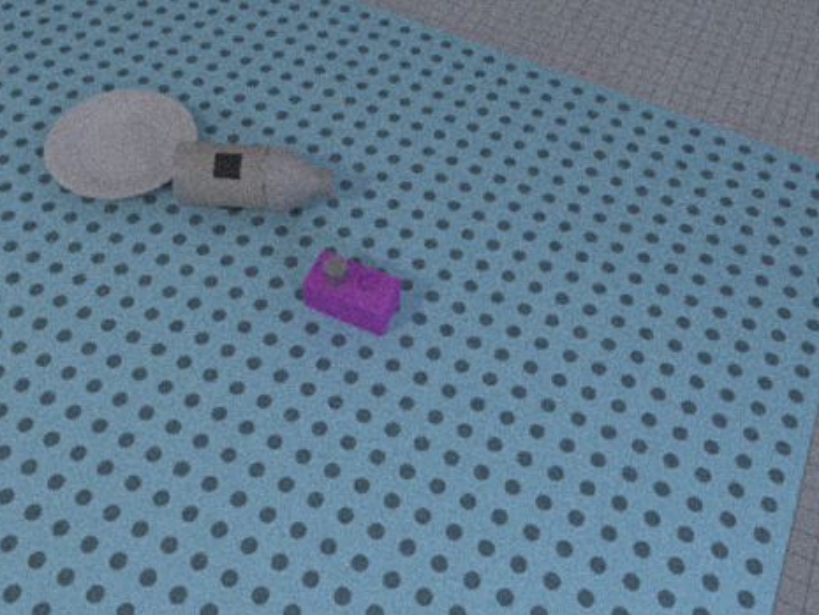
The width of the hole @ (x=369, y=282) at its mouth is 0.022 m.
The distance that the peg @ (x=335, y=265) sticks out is 0.019 m.
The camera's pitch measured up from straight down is 32 degrees.
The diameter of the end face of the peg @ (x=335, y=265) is 0.022 m.
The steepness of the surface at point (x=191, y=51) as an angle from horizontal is 0 degrees.
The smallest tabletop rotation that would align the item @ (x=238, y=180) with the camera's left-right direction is 3 degrees.
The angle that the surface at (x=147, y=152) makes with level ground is 0 degrees.
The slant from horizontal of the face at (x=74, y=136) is 21 degrees.
